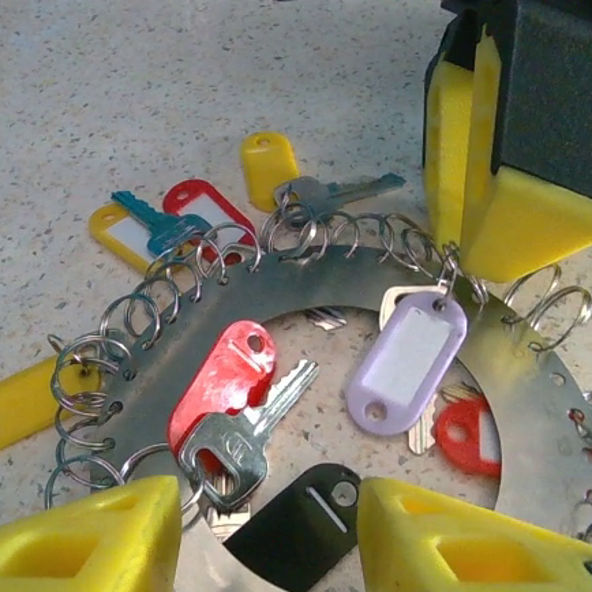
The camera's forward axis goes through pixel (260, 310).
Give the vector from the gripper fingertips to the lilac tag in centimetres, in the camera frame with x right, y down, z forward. (3.7, -1.0, 6.3)
